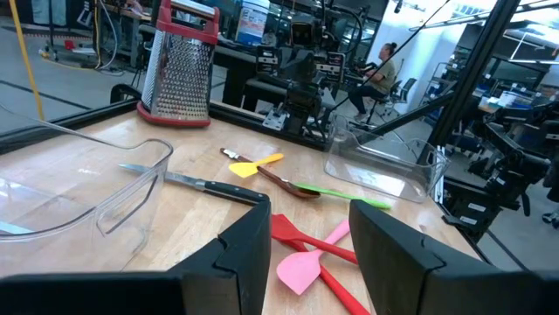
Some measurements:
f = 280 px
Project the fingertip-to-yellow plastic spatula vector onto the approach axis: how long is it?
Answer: 13.9 inches
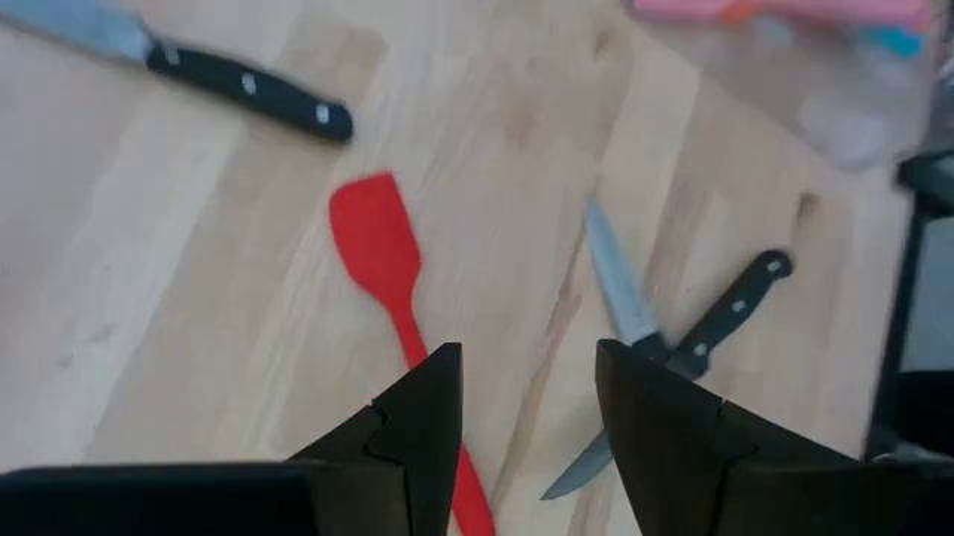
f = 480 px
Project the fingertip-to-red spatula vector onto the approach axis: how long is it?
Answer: 5.7 inches
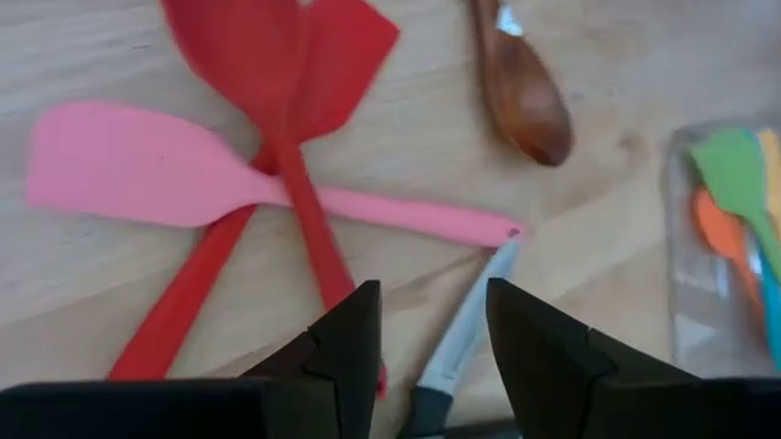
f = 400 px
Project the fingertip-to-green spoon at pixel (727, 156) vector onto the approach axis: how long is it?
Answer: 6.2 inches
